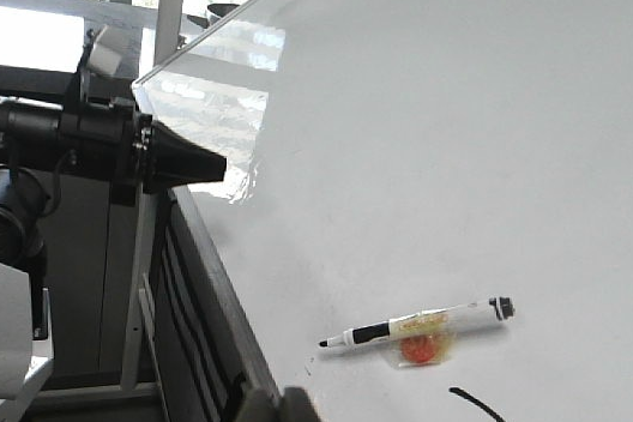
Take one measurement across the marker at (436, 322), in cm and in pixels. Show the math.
True span ~ 13.8 cm
Edge pixels: (319, 344), (512, 308)
Apparent span = sqrt((512 - 319)**2 + (344 - 308)**2) = 196 px
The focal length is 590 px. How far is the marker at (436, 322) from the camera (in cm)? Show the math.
Distance from the camera = focal length * true span / apparent span = 590 * 13.8 / 196 = 41.5 cm
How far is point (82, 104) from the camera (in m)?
0.465
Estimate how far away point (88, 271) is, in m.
1.230
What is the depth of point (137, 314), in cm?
128.3
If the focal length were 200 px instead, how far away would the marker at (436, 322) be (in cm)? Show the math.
Distance from the camera = focal length * true span / apparent span = 200 * 13.8 / 196 = 14.1 cm
